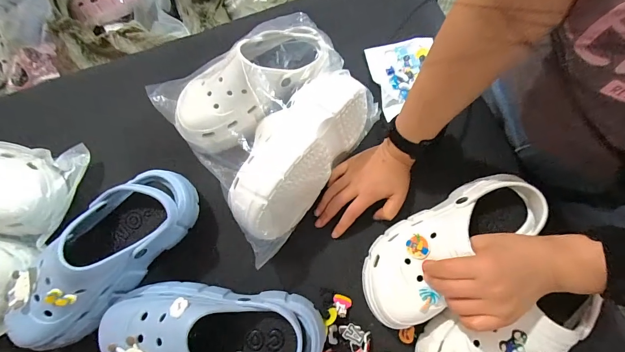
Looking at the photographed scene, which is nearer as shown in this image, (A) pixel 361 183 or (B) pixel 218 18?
(A) pixel 361 183

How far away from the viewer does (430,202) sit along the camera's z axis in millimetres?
465

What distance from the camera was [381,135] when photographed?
0.495 m

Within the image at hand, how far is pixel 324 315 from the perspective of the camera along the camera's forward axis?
0.424m

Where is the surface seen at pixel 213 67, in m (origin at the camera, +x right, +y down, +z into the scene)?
(-0.140, -0.153, 0.447)

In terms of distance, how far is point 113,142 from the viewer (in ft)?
1.689

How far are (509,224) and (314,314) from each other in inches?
10.75

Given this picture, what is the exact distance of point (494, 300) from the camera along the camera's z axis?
30.2 cm

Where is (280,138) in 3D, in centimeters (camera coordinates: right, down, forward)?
(-4.1, -4.9, 41.0)

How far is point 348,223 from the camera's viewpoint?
45.2 cm

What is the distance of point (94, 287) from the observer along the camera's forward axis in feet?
1.236

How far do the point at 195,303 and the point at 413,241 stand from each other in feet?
0.875

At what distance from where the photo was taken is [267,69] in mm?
418

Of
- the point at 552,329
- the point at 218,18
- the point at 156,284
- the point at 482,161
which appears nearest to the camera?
the point at 552,329

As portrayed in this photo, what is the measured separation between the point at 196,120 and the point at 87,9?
75.3 centimetres

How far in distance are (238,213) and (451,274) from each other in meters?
0.251

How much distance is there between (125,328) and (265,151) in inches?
10.13

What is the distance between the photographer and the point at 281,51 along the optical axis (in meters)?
0.412

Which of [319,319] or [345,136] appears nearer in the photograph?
[319,319]

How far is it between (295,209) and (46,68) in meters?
1.270

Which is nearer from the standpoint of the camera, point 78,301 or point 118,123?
point 78,301

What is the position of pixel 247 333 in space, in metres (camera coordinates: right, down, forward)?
(-0.079, 0.192, 0.386)

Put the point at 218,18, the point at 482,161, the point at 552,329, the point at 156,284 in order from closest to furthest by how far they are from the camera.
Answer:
1. the point at 552,329
2. the point at 156,284
3. the point at 482,161
4. the point at 218,18
